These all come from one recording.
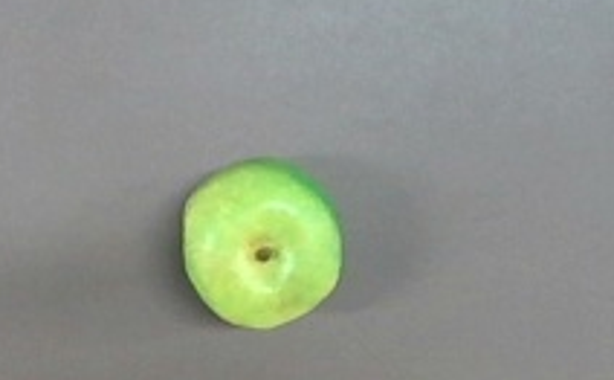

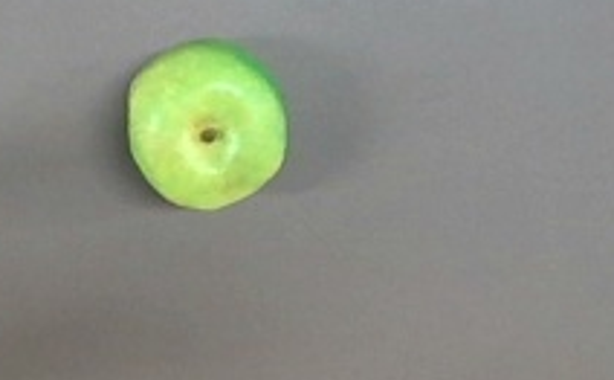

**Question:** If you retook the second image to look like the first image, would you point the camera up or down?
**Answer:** Up.

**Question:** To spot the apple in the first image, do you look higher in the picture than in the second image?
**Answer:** No.

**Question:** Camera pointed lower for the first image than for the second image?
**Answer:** No.

